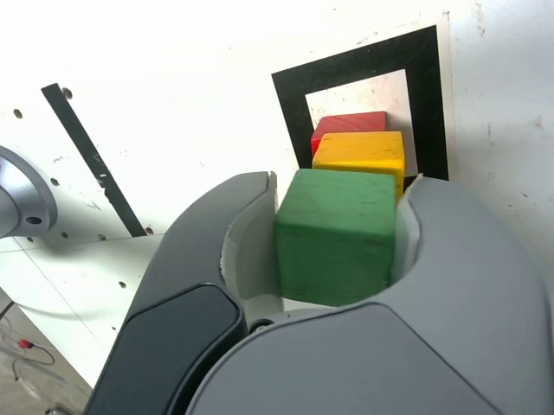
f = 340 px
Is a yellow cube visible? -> yes
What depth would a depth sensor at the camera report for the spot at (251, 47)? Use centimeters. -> 21.4 centimetres
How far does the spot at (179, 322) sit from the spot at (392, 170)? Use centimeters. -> 10.9 centimetres
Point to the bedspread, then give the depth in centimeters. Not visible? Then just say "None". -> None
